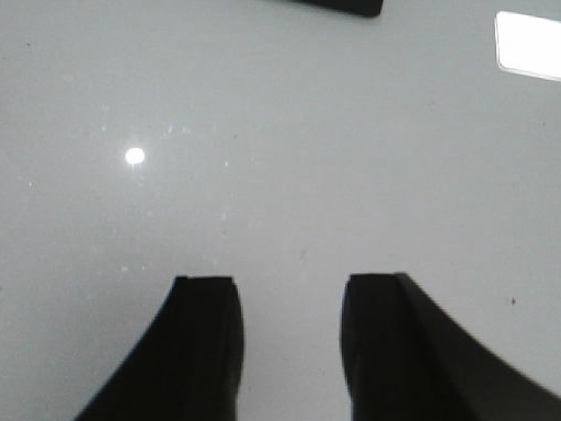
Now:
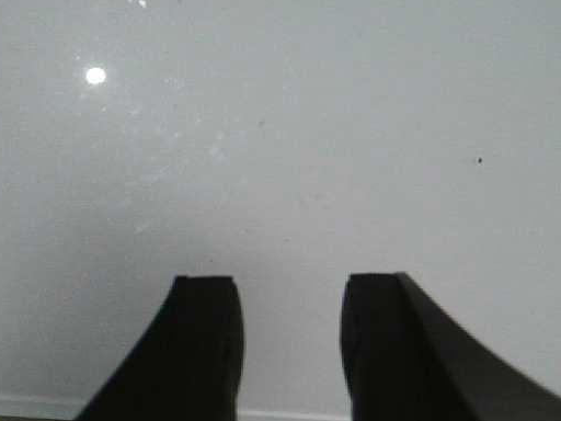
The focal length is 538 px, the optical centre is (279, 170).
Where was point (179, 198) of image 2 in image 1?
hidden
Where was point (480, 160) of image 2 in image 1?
[514, 303]
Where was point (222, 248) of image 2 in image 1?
[261, 379]
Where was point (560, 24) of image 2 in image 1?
out of view
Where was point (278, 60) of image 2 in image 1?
[321, 194]
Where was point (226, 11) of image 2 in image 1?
[275, 146]
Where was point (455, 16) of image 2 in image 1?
[488, 159]
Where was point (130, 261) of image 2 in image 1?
hidden
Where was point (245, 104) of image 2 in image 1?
[289, 235]
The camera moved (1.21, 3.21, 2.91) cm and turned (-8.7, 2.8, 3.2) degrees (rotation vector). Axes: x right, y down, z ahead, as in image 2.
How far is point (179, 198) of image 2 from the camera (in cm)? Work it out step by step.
Same point in image 1: hidden, so can't triangulate
Estimated depth ~ 33.3 cm
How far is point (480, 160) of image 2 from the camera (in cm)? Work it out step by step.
Same point in image 1: (514, 303)
Lens distortion: small
Without the rotation = (514, 303) rotated by (8.7, -2.8, -3.2) degrees = (483, 205)
Parallax in y = 205 - 160 = 45 px
Pixels from centre = 205 - 170 = 35 px
Depth = (focal length * move down - pixels from centre * move ahead) / parallax = (538 * 3.21 - 35 * 2.91) / 45 = (1726.98 - 101.85) / 45 = 1625.13 / 45 = 36.1 cm
